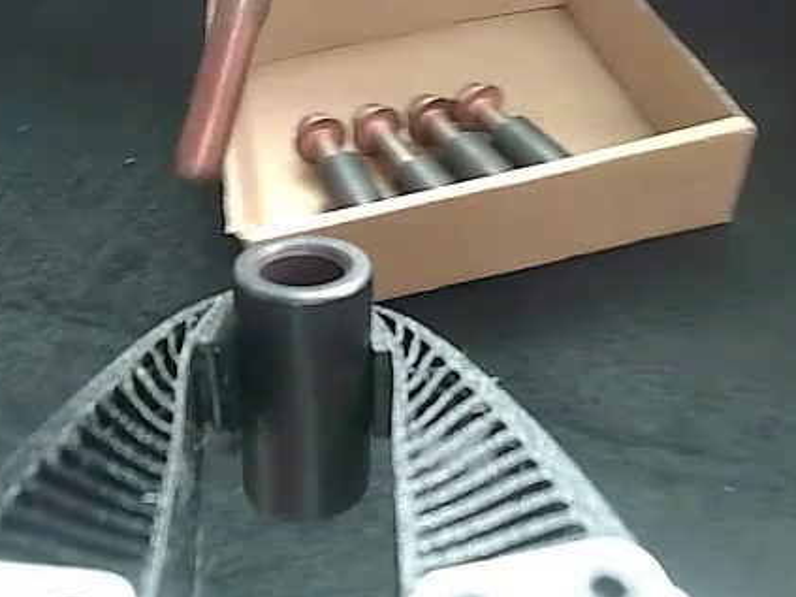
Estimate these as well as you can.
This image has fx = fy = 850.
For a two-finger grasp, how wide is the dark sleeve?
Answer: roughly 20 mm
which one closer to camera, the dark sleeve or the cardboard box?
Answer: the dark sleeve
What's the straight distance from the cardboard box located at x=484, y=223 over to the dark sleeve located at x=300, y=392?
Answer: roughly 150 mm
